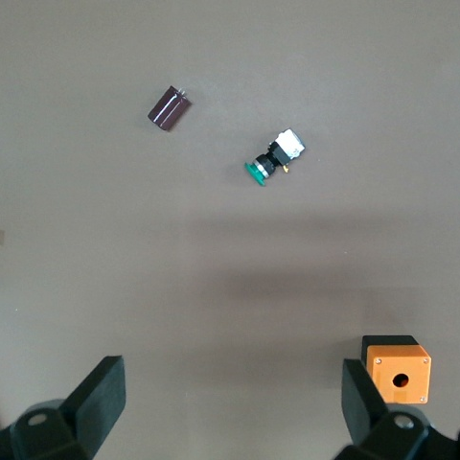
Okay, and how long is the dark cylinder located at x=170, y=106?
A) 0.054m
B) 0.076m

A) 0.054m

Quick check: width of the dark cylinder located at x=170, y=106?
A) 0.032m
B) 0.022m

A) 0.032m

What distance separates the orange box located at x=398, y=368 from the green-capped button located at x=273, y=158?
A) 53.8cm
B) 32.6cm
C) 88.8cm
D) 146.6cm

B) 32.6cm

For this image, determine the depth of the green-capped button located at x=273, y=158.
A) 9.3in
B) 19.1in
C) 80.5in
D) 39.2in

B) 19.1in

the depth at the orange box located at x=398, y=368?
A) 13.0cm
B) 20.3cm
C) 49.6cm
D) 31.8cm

C) 49.6cm

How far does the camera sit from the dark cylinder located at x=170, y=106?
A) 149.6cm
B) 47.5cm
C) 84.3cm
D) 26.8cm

B) 47.5cm

